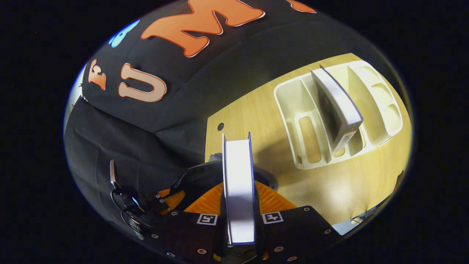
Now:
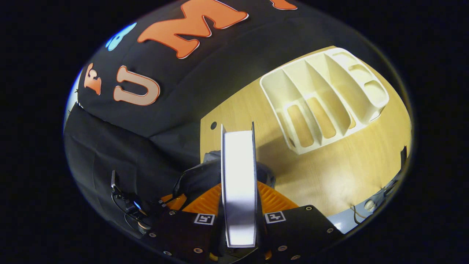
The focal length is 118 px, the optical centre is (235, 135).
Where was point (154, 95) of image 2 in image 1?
[161, 93]
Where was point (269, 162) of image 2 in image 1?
[274, 171]
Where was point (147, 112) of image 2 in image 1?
[153, 108]
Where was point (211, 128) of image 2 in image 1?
[218, 129]
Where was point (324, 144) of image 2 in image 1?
[331, 162]
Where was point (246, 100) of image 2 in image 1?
[256, 104]
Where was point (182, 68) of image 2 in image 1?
[190, 67]
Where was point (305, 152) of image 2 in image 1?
[311, 168]
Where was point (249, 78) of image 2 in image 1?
[261, 81]
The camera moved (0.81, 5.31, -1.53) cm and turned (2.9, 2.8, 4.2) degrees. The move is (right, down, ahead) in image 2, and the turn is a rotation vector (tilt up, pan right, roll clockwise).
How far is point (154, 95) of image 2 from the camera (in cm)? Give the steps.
Same point in image 1: (161, 93)
Lens distortion: too large to triangulate
Depth by eye ≈ 51.9 cm
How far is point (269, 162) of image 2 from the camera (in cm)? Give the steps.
Same point in image 1: (274, 171)
Lens distortion: too large to triangulate
Depth by eye ≈ 41.7 cm
